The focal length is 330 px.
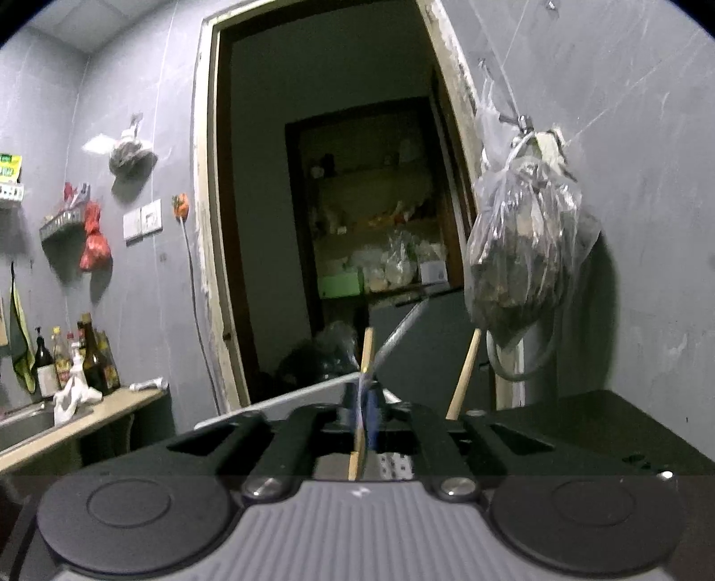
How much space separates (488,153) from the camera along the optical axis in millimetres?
607

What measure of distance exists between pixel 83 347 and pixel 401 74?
2204mm

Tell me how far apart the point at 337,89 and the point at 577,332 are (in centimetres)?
200.2

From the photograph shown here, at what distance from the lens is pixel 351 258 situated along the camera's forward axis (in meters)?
1.990

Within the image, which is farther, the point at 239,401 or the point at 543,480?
the point at 239,401

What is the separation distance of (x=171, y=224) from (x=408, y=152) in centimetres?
150.2

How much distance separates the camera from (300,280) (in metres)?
1.966

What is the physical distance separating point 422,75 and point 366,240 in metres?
1.161

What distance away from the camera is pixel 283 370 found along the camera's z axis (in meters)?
1.753

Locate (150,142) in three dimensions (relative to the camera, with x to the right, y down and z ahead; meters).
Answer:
(-0.656, -0.519, 0.785)

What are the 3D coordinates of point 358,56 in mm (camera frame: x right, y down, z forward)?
(-14, -1569, 1628)

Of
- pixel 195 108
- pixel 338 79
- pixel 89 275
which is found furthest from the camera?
pixel 338 79

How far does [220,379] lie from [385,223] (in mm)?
1392

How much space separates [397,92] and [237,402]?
1938 millimetres

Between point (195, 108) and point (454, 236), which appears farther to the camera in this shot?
point (454, 236)

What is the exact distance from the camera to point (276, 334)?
6.498 ft

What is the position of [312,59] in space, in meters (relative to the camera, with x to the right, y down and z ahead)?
(-0.306, -1.569, 1.638)

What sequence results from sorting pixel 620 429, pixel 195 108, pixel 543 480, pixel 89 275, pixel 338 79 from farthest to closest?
pixel 338 79 → pixel 89 275 → pixel 195 108 → pixel 620 429 → pixel 543 480

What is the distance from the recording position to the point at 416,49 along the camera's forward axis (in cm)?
151.5

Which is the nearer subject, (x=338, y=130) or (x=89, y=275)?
(x=89, y=275)

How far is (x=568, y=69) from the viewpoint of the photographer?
0.354 metres

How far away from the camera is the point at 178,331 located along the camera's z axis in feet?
2.695

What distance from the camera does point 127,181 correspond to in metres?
0.809
